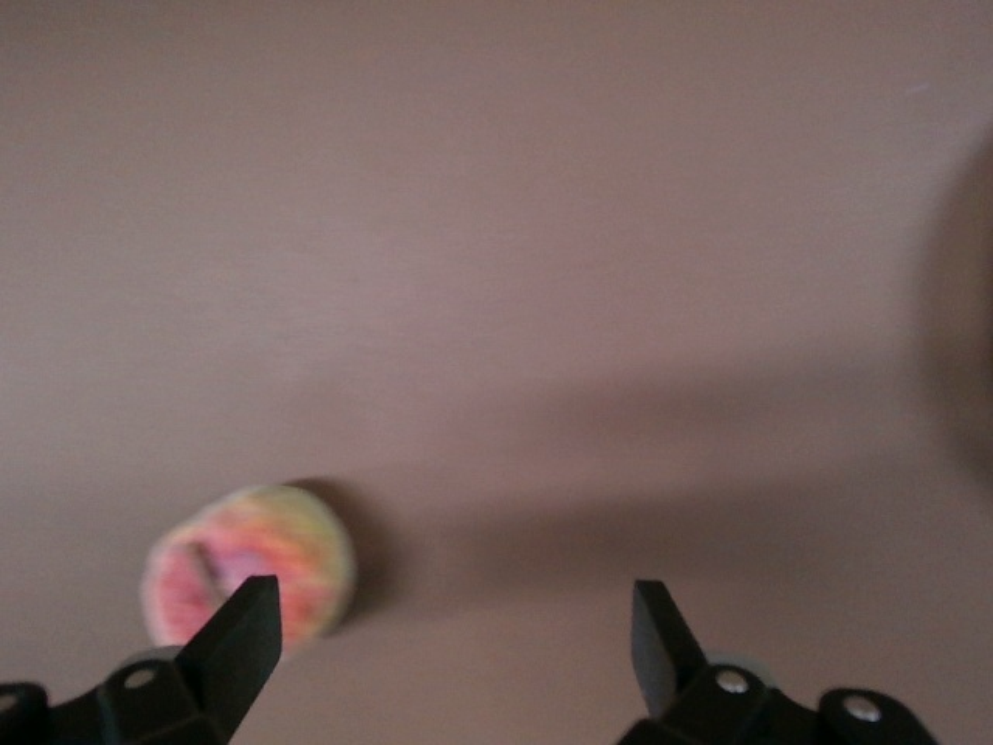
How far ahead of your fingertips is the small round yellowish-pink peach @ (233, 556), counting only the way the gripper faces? 5.2 cm.
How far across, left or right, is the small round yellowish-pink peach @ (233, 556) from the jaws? Left 8.5 cm.
